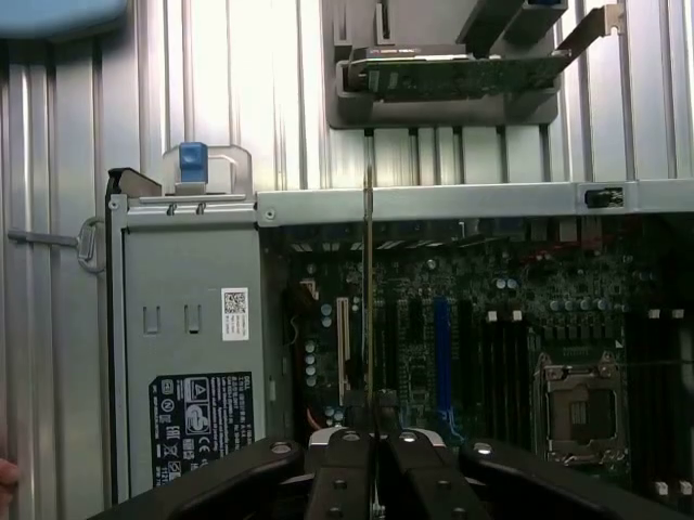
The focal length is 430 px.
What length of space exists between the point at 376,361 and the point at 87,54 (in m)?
0.370

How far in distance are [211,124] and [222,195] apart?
19.7 centimetres

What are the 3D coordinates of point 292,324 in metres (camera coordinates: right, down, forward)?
(-0.039, 0.043, 0.309)

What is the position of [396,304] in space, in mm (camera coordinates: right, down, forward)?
(42, 33, 360)

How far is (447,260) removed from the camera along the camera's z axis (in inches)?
14.29

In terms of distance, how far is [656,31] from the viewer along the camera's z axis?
39.1 centimetres

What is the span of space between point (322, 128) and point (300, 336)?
0.184m

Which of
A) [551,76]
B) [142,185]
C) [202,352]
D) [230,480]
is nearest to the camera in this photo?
[230,480]

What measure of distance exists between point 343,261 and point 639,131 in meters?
0.297

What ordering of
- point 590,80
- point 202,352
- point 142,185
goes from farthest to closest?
point 590,80 > point 142,185 > point 202,352

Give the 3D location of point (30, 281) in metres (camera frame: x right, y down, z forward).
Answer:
(-0.273, 0.014, 0.366)

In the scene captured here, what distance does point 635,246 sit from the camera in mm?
368

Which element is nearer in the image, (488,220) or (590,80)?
(488,220)

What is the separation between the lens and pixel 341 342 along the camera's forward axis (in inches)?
13.58

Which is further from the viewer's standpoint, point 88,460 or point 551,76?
point 88,460

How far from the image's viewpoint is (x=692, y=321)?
358 millimetres

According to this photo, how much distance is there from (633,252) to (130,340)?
39.3cm

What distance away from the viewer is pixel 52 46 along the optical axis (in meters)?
0.372

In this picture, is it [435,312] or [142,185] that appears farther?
[435,312]

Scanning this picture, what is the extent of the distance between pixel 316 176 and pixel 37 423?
322mm

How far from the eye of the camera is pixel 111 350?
0.207 meters

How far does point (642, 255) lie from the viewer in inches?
14.50

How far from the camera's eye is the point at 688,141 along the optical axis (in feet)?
1.269
